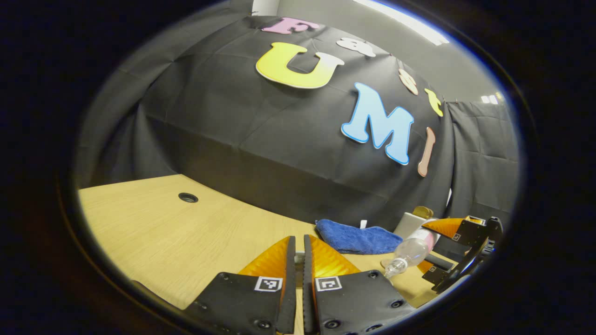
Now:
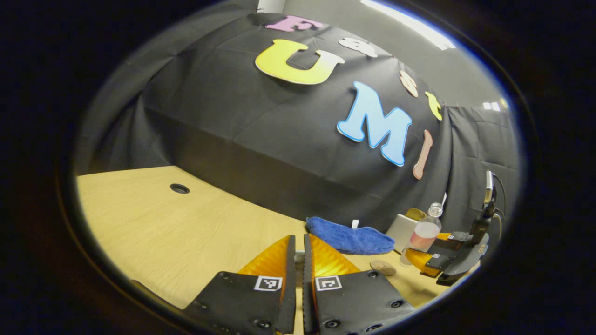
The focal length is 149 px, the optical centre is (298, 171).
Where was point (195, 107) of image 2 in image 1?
[198, 115]
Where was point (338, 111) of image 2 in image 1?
[341, 113]
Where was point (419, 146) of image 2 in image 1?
[422, 144]
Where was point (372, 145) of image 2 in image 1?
[377, 145]
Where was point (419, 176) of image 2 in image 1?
[423, 173]
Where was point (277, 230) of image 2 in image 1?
[288, 234]
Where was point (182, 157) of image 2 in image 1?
[188, 165]
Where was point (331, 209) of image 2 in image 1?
[339, 211]
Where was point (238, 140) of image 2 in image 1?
[244, 147]
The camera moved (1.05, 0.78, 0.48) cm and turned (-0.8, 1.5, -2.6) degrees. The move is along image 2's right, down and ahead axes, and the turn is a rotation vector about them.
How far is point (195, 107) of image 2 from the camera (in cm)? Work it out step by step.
Match in image 1: (198, 115)
Lens distortion: too large to triangulate
Estimated depth ~ 39.5 cm
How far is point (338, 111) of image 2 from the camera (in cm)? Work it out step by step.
Match in image 1: (341, 113)
Lens distortion: too large to triangulate
Estimated depth ~ 49.8 cm
